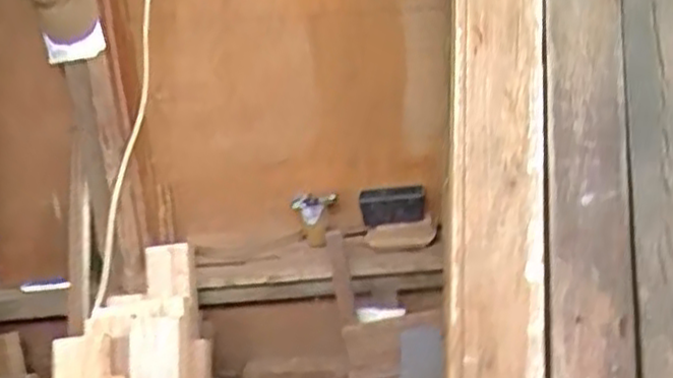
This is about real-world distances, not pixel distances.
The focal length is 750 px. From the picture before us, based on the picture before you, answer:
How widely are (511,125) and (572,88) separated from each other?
0.342ft

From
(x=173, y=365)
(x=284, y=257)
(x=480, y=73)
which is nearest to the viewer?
(x=480, y=73)

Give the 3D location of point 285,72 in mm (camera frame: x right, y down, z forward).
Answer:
(-96, -221, 1431)

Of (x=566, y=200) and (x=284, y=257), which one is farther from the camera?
(x=284, y=257)

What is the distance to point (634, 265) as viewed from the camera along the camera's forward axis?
1078 millimetres

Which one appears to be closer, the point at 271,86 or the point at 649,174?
the point at 649,174

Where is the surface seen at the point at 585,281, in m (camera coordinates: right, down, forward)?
(0.360, 0.135, 1.069)

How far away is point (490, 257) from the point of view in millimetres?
1086

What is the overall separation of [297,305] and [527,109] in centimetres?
72.4

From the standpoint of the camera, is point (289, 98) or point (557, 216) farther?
point (289, 98)

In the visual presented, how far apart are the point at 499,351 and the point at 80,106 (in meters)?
0.922

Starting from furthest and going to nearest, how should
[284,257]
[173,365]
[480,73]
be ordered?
[284,257]
[173,365]
[480,73]

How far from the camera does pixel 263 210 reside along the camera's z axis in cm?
155.8

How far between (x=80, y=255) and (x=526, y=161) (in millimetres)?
951

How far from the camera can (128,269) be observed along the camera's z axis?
61.93 inches

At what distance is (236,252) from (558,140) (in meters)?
0.769

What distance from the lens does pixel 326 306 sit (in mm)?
1567

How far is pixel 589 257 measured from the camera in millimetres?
1066

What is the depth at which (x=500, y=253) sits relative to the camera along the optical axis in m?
1.081

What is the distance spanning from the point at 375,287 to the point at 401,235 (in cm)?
12.5

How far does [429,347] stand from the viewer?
1428 mm

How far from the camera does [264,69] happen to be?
4.724ft

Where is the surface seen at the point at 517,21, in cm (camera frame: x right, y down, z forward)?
(25.1, -23.2, 101.6)
